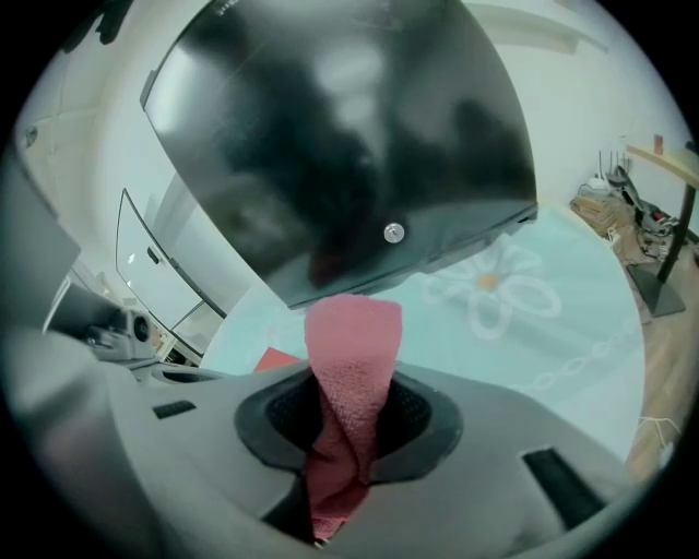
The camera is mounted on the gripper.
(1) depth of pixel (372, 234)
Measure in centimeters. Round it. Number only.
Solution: 17
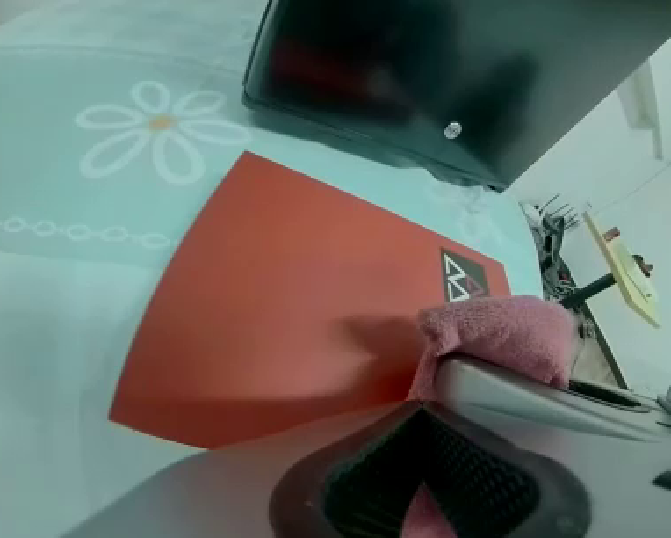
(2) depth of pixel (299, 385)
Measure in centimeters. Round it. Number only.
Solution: 12
